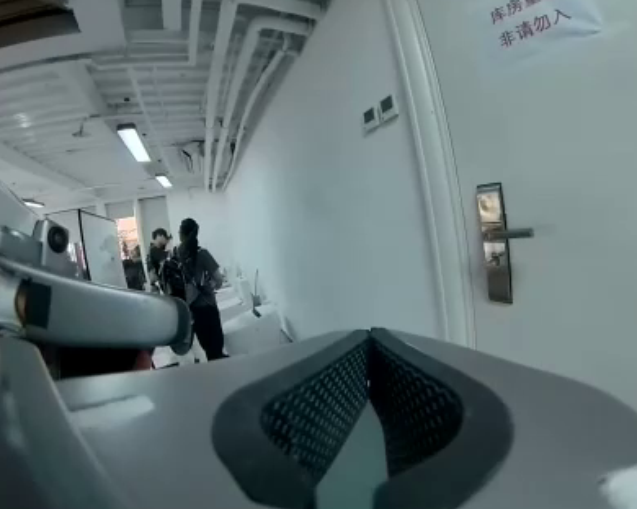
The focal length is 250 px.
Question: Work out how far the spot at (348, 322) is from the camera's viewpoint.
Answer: The camera is 148.7 centimeters from the spot at (348, 322).

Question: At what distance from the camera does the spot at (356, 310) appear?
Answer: 135.1 centimeters.

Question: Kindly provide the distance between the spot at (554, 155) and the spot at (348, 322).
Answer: Approximately 133.3 centimeters.

